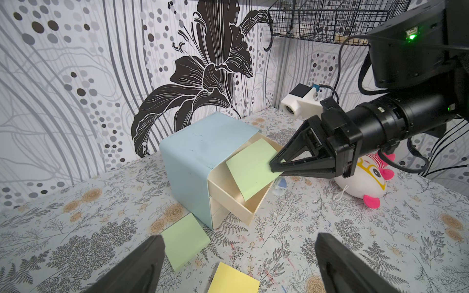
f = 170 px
Q1. Suppose the picture is spun 180°: on which side of the soft plush toy @ <365, 177> does the drawer chest @ <200, 150> land, left or right?
A1. right

Q2. From the camera's view, if the gripper moved a little leftward, would the space between it and the soft plush toy @ <365, 177> get larger or smaller?
A2. larger

